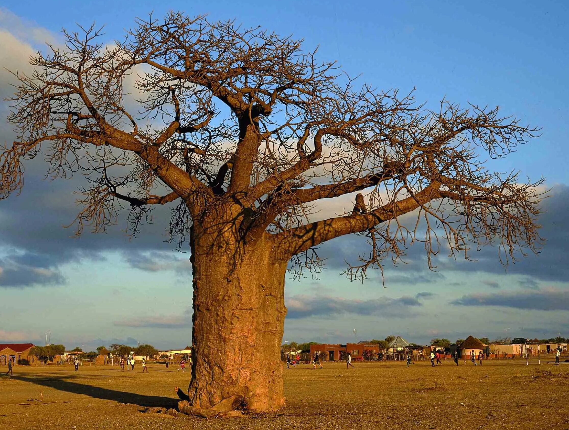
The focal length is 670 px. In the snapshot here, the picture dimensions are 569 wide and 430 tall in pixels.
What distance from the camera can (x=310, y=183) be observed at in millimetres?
11198

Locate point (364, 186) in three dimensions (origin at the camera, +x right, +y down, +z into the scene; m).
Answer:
(1.43, -0.51, 11.85)

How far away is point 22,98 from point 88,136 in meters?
1.46

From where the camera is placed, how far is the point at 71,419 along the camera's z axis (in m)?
11.9

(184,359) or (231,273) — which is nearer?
(231,273)

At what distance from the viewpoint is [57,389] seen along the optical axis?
879 inches

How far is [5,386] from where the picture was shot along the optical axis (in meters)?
26.8

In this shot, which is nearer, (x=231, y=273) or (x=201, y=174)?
(x=231, y=273)

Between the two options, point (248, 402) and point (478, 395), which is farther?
point (478, 395)

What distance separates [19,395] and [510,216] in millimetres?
15518

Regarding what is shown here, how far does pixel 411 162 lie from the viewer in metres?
11.4

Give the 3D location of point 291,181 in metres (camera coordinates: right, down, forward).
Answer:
(0.12, -0.58, 11.45)

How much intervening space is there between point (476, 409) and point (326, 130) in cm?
580

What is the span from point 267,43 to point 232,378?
596cm

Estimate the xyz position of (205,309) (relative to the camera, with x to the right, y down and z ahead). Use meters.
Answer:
(-1.38, 1.64, 11.64)

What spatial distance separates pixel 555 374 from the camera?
26.3m

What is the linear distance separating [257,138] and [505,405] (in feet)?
23.4

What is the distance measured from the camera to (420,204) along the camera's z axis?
11141 mm

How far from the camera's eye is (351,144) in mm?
11804

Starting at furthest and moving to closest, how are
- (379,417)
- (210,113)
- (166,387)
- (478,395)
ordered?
1. (166,387)
2. (478,395)
3. (210,113)
4. (379,417)

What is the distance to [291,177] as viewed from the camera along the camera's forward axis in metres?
11.6

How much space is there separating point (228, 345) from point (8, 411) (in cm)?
581

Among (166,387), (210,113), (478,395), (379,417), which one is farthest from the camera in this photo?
(166,387)
